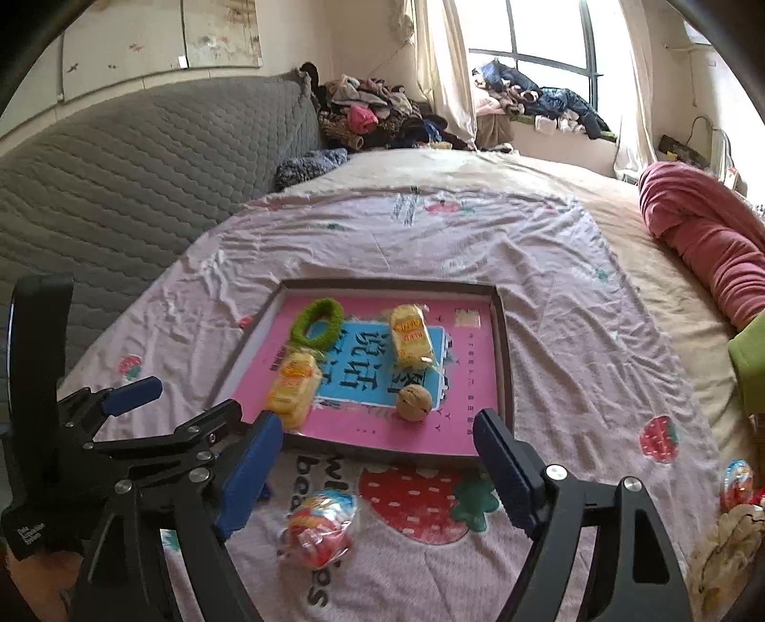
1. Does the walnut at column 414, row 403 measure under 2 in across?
Yes.
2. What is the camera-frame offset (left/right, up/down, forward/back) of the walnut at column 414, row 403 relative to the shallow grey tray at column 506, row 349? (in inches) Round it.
Left 4 in, down 2 in, back 1 in.
